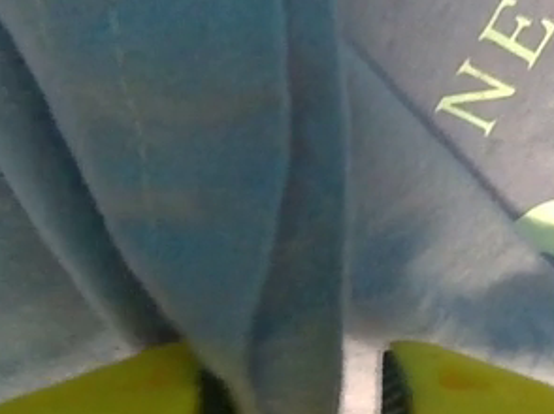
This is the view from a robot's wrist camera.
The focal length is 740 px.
Please estimate how far the spot at column 340, row 371 lies from the cloth near column 255, row 279. [mm] Reply in plain English. Answer: Around 20 millimeters.
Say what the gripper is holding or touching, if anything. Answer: The gripper appears to be touching or holding blue fabric between its yellow-green fingers.
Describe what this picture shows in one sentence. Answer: A close-up shows folds of blue fabric above two yellow-green gripper fingers, with part of a grey surface bearing pale printed letters at the upper right.
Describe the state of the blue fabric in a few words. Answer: Bunched into loose folds
Looking at this photo, what's the depth of the cloth near column 255, row 279? [mm] Reply in plain English. Answer: It's 86 millimeters away.
What is the depth value of the spot at column 32, row 70? [mm] Reply in plain English. Answer: It's roughly 75 millimeters from the lens.
Relative to the camera, is the spot at column 500, row 266 farther off than the spot at column 146, row 258? Answer: yes
